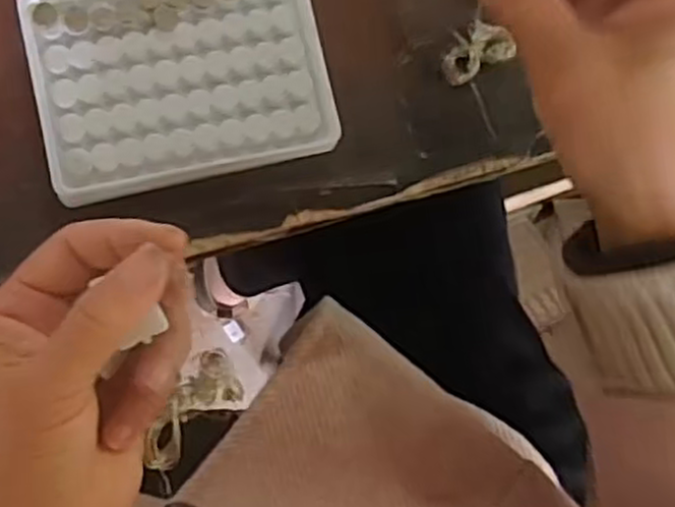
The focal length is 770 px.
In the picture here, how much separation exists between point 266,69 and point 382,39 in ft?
0.230

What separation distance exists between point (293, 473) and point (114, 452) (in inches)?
6.24

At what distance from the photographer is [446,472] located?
0.423m

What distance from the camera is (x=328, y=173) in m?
0.371

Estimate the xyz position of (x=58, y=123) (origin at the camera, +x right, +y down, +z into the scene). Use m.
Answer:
(-0.123, -0.057, 0.323)

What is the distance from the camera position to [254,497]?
1.306 feet

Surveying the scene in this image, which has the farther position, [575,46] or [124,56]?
[124,56]

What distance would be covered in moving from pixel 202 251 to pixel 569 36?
0.176 metres

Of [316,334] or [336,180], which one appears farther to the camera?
[316,334]

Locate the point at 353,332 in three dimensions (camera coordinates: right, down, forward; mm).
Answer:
(6, 44, 451)

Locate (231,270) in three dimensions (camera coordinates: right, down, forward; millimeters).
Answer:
(-111, 17, 795)

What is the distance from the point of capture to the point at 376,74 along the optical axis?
1.264 ft

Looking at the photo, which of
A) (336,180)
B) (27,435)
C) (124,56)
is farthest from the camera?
(336,180)

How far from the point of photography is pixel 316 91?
0.354 m

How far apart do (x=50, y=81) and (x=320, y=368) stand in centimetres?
21.4

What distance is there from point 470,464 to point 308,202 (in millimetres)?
163

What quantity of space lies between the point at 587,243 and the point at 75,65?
0.756 feet

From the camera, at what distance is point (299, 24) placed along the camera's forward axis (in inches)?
14.00

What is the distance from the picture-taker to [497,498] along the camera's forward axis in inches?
16.41

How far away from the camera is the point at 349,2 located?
0.383 m

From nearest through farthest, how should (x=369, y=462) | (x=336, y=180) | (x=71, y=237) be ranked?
(x=71, y=237) → (x=336, y=180) → (x=369, y=462)

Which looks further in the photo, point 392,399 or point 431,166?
point 392,399

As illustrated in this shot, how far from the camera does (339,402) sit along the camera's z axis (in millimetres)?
432
